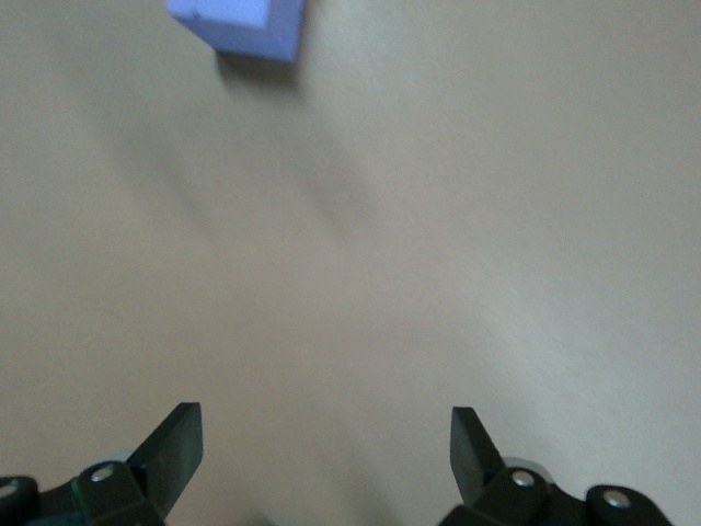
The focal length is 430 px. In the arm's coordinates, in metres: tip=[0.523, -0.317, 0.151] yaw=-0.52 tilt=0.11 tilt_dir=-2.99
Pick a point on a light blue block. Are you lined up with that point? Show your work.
Light blue block: at (261, 27)
Going straight down, the gripper lands at: (358, 318)
Error right in the image ≈ -0.047 m
Error up in the image ≈ 0.183 m
Image right, in the arm's axes = (cos(yaw), sin(yaw)) = (cos(-0.52), sin(-0.52)) = (0.868, -0.497)
Image up, in the arm's axes = (-sin(yaw), cos(yaw)) = (0.497, 0.868)
Move = error right × image right + error up × image up = -0.047 × (0.868, -0.497) + 0.183 × (0.497, 0.868) = (0.050, 0.182) m
New position = tip + move = (0.523, -0.317) + (0.050, 0.182) = (0.573, -0.135) m
Distance to move = √(0.050² + 0.182²) = 0.189 m
Lined up (within 0.02 m)? 0.189 ≥ 0.02, so no
